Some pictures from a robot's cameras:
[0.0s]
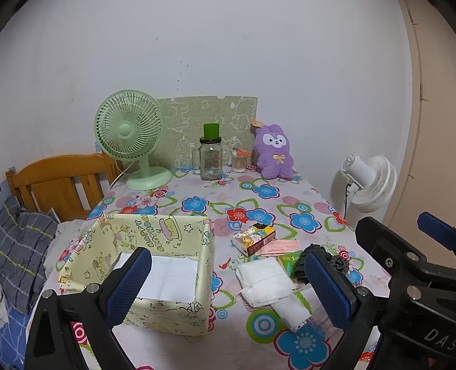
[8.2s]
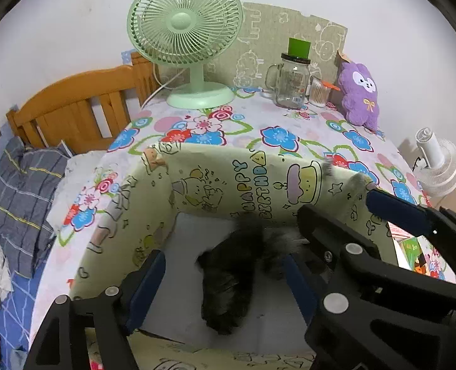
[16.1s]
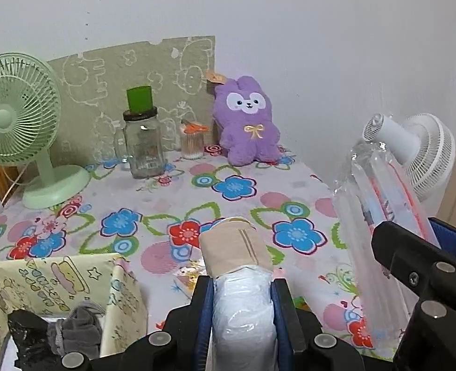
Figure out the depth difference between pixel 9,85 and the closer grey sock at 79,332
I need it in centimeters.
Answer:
13.2 cm.
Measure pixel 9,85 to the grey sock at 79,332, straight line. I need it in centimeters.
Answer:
40.2 cm.
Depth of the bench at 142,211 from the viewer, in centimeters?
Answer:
48.2 cm.
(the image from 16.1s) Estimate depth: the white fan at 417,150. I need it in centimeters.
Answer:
67.2 cm.
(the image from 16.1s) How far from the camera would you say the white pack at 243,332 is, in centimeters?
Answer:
9.1 cm.
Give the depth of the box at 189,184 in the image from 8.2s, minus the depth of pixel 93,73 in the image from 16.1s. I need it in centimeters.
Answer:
-41.8 cm.
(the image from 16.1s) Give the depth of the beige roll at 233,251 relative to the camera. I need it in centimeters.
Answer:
12.2 cm.
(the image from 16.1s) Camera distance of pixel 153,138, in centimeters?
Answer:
56.5 cm.
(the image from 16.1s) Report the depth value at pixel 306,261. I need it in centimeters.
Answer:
36.3 cm.
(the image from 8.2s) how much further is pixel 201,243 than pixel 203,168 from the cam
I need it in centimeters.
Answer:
2.9 cm.
